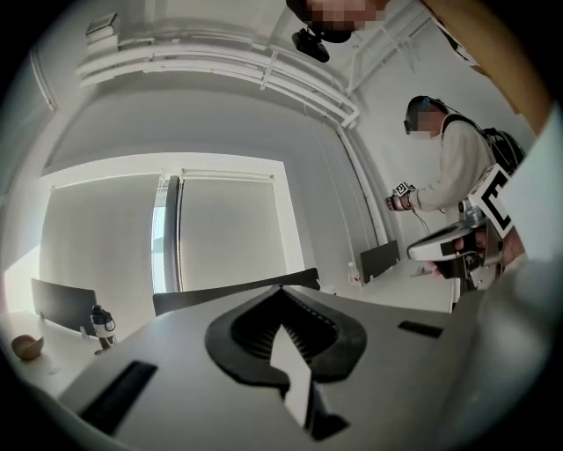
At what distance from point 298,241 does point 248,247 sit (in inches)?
12.84

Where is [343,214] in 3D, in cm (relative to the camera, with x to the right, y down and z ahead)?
(56.5, -9.6, 111.1)

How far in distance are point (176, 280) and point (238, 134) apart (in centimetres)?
106.0

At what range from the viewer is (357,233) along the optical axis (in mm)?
1138

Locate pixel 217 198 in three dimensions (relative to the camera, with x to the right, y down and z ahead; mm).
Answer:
(-420, -181, 844)

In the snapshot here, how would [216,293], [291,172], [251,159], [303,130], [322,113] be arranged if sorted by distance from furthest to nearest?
[322,113], [303,130], [291,172], [251,159], [216,293]

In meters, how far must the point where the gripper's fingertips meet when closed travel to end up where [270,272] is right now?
0.807

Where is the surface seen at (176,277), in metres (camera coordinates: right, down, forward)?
(-0.584, 0.298, 0.612)

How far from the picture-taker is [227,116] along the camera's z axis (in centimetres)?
86.6

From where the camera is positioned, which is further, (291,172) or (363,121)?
(363,121)

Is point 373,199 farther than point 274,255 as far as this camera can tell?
Yes

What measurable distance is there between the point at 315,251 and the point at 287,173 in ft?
1.908

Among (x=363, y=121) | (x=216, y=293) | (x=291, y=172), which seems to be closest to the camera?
(x=216, y=293)

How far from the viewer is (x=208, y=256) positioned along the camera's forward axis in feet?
2.389

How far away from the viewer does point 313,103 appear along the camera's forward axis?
1303mm

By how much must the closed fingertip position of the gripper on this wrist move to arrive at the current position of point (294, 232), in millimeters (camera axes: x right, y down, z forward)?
(85, -4, 737)

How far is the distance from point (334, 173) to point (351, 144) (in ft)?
2.792

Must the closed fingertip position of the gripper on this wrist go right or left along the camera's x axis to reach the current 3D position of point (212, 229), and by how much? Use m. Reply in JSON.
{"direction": "left", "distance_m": 0.429}

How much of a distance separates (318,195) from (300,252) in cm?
50.8

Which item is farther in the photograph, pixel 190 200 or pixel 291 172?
pixel 291 172

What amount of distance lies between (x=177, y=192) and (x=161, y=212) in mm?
166

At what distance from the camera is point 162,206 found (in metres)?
0.669

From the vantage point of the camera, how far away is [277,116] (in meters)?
1.144

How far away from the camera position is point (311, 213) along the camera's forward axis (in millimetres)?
937

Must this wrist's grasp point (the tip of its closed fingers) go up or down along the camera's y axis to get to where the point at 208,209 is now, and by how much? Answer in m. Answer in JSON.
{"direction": "up", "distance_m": 0.158}

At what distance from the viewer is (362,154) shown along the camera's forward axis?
1.647 meters

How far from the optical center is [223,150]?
2.457 ft
